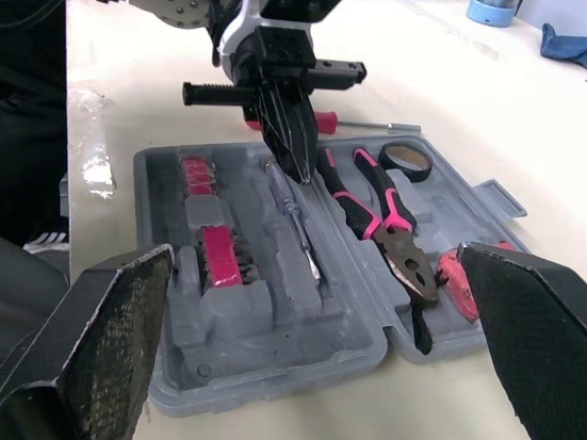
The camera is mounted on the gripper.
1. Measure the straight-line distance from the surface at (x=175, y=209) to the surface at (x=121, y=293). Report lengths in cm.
Straight line: 20.7 centimeters.
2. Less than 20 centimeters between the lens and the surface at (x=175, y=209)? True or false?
false
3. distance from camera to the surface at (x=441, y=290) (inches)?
The surface at (x=441, y=290) sits about 9.9 inches away.
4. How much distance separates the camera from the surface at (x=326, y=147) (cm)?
The surface at (x=326, y=147) sits about 33.2 centimeters away.
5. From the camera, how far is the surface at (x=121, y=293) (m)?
Somewhere near 0.068 meters.
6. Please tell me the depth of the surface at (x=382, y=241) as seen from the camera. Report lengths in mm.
Maybe 268 millimeters.
